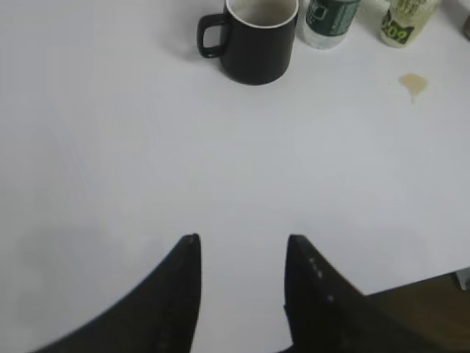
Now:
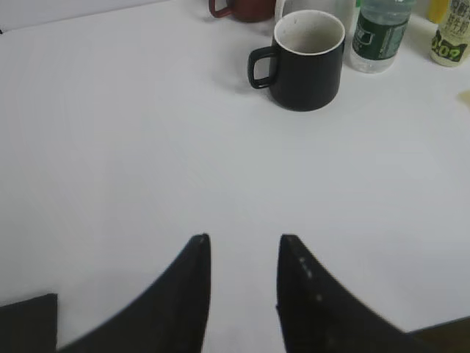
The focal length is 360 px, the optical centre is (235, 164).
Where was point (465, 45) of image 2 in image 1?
[413, 27]
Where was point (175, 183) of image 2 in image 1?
[116, 156]
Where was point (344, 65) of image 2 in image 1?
[297, 39]
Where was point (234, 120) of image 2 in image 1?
[182, 91]
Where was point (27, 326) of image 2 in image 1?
out of view
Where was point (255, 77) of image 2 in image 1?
[205, 45]
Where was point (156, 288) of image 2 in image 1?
on the gripper
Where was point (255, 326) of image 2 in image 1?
hidden
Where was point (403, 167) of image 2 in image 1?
[345, 147]
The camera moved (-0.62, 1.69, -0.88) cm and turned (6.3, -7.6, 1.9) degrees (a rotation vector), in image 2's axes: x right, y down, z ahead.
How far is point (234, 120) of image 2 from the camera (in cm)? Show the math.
In image 1: (182, 91)
Lens distortion: small
With the camera's turn undone = (182, 91) rotated by (-6.3, 7.6, -1.9) degrees = (229, 133)
Parallax in y = 133 − 120 = 13 px
Pixels from centre = 133 − 164 = -31 px
Depth = (focal length × move down − pixels from centre × move ahead) ÷ parallax = (360 × 1.69 − (-31) × (-0.88)) ÷ 13 = (608.4 − 27.28) ÷ 13 = 581.12 ÷ 13 = 44.7 cm
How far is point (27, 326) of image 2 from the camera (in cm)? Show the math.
In image 1: out of view, so can't triangulate
Depth by eye ≈ 31.7 cm
